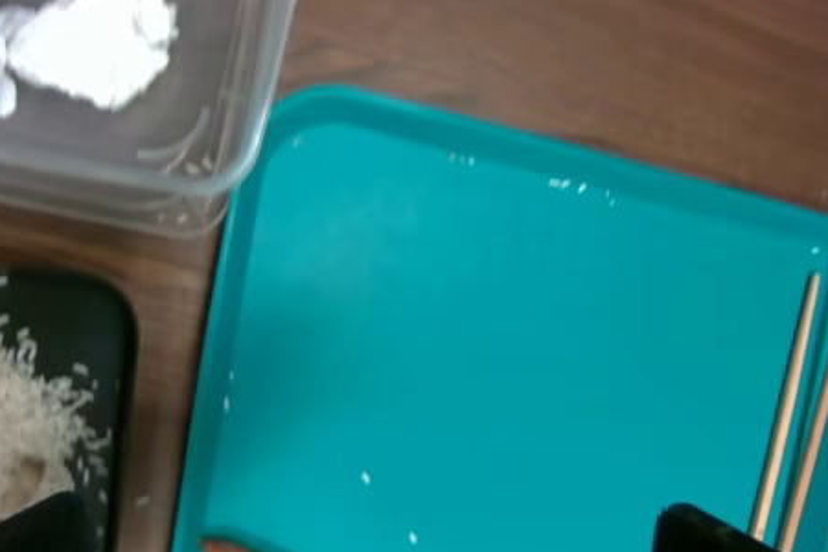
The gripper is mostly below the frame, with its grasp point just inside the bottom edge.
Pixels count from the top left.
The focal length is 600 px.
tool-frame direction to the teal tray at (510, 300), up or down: down
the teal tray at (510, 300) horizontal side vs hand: right
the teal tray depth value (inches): 12.9
